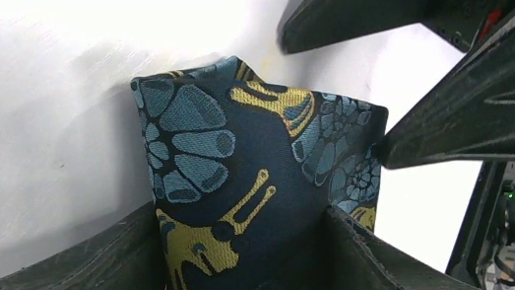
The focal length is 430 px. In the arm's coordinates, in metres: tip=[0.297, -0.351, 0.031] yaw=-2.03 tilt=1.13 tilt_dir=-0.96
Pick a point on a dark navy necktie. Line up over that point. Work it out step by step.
Dark navy necktie: pixel (261, 156)
Where the gripper would land: (203, 207)
Gap right in the image ≈ -0.022 m (as if seen from straight overhead; perspective puts the point's pixel right of the landing spot)
Gap up in the image ≈ 0.017 m
Image right, in the arm's axes = (cos(yaw), sin(yaw)) = (cos(-2.03), sin(-2.03)) = (-0.443, -0.896)
Image up, in the arm's axes = (-sin(yaw), cos(yaw)) = (0.896, -0.443)
Move = gap right * image right + gap up * image up = -0.022 * (-0.443, -0.896) + 0.017 * (0.896, -0.443) = (0.025, 0.012) m
New position = tip + move = (0.297, -0.351) + (0.025, 0.012) = (0.322, -0.339) m
Distance to move = sqrt(0.025^2 + 0.012^2) = 0.028 m
Lined up already (within 0.02 m)? 0.028 >= 0.02, so no
